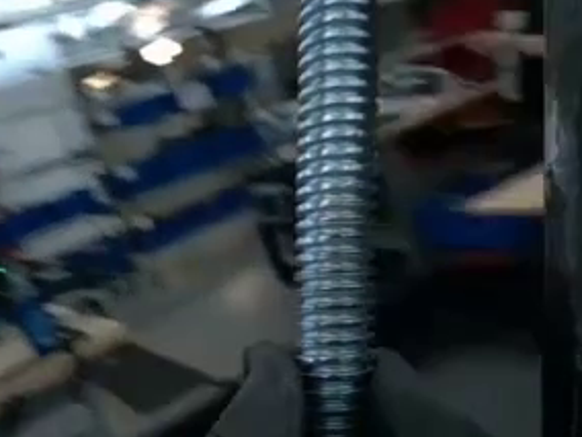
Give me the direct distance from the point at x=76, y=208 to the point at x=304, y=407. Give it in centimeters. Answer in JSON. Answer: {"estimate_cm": 410.4}
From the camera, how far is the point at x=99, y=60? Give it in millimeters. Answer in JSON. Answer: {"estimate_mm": 4203}
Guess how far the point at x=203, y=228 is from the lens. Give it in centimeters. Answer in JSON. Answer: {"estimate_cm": 411.6}
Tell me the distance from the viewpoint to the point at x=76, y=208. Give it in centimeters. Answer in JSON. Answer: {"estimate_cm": 397.7}
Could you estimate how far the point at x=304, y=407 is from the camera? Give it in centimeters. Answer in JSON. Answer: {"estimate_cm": 8.3}
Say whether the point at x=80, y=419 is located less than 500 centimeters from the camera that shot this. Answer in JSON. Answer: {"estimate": true}
